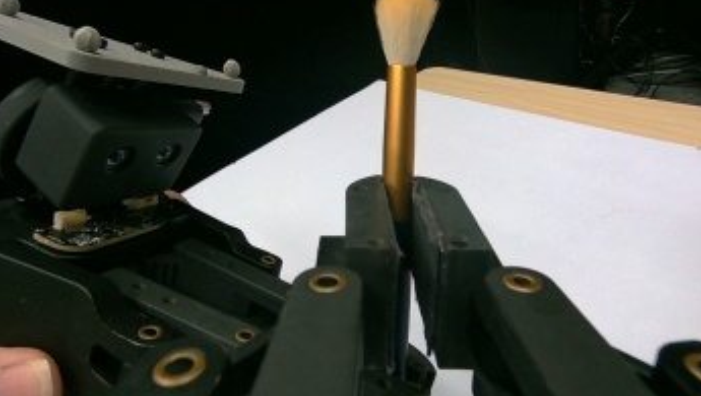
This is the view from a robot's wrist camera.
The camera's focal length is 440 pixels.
The distance from the camera to the point at (x=571, y=386) is 2.0 in.
Weighing the point at (x=500, y=392) against the point at (x=163, y=269) for camera distance, the nearer is the point at (x=500, y=392).
distance from the point at (x=551, y=226) to the point at (x=43, y=51) is roughly 12.4 in
The direct distance between the point at (x=163, y=269) and the point at (x=59, y=258) works out to 1.3 in.
The camera is separated from the point at (x=551, y=226) by 12.7 in.
The range from the camera to the point at (x=43, y=51) is 4.1 in.
Depth comparison of the point at (x=443, y=37) and the point at (x=59, y=258): the farther is the point at (x=443, y=37).
